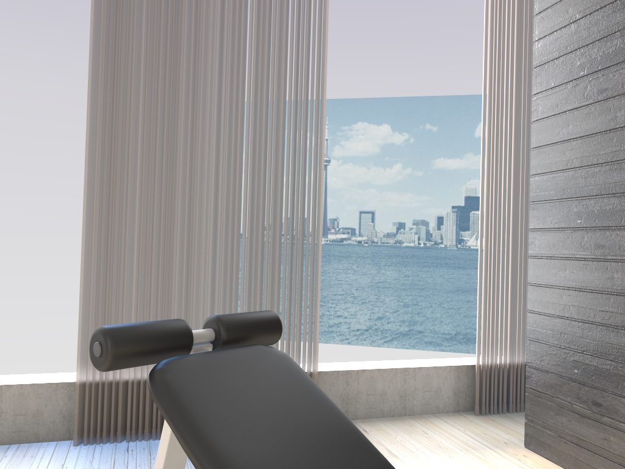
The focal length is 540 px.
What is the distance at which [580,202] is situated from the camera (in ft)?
7.37

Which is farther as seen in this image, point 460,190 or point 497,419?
point 460,190

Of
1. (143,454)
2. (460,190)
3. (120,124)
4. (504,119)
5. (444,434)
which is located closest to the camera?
(143,454)

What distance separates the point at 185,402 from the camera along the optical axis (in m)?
0.91

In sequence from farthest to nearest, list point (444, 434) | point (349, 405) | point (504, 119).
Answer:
point (504, 119) → point (349, 405) → point (444, 434)

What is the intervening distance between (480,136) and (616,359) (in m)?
30.5

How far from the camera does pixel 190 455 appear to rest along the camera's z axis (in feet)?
2.78

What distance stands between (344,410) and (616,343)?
135 cm

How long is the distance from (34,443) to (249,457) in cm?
197

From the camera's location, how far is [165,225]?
8.15 ft

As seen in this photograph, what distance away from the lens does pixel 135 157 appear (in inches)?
97.6

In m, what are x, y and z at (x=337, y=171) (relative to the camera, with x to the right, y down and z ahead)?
(1.52, -3.75, 32.44)

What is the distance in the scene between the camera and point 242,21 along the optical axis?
260 cm

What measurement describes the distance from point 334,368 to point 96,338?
202cm

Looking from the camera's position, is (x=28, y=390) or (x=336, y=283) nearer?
(x=28, y=390)

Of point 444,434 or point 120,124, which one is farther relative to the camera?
point 444,434

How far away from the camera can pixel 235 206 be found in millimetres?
2582

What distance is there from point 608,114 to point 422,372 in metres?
1.58

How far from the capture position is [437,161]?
31.2 m

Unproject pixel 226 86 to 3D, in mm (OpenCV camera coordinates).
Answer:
(-415, -716, 2618)

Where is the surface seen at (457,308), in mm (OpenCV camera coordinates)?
(8231, 4211, 30733)

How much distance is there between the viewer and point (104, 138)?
2407 mm

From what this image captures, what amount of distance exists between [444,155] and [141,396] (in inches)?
1195
